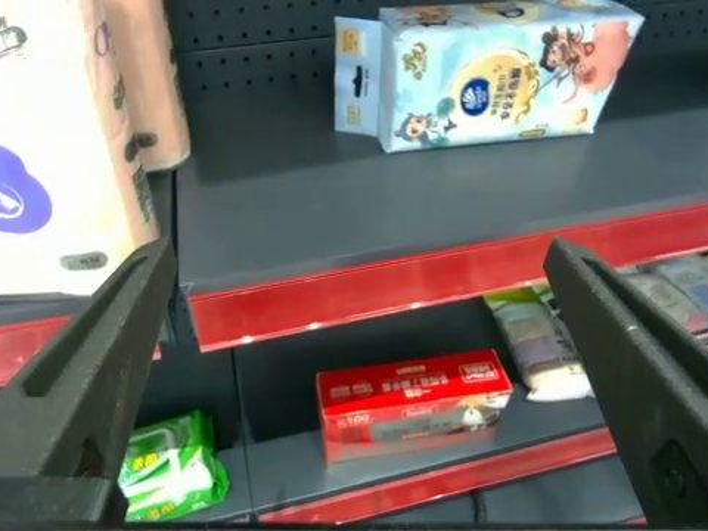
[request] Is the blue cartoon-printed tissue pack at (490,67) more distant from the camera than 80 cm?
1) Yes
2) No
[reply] 2)
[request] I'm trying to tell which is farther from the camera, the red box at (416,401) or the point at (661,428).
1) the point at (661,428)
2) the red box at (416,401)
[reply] 2)
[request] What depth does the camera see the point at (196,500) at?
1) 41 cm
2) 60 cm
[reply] 2)
